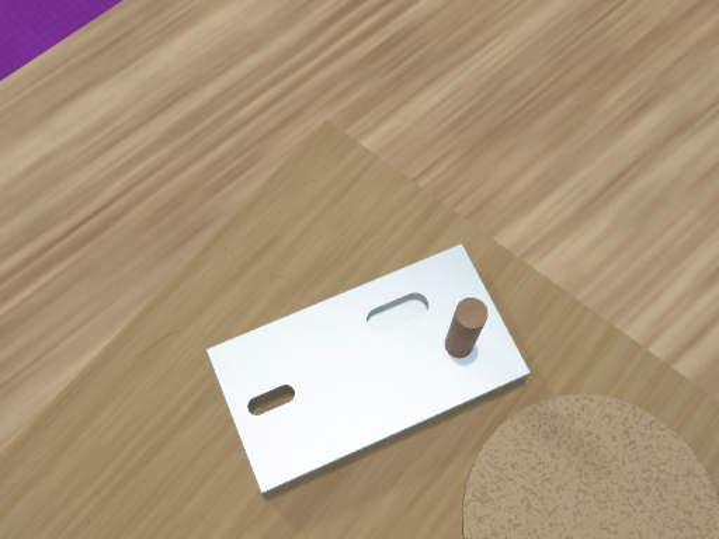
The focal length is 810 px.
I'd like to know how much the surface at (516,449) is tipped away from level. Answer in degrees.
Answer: 0
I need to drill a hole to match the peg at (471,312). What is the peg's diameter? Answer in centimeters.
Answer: 1
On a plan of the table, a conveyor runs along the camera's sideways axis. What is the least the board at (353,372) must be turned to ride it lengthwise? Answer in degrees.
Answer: 24
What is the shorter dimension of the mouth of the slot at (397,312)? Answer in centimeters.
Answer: 1
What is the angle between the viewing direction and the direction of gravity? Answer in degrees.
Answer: 21
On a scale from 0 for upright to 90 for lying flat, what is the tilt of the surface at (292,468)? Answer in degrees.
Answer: 90
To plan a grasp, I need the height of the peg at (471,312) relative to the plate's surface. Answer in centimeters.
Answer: 4
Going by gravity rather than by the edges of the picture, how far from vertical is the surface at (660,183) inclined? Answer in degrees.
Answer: 90
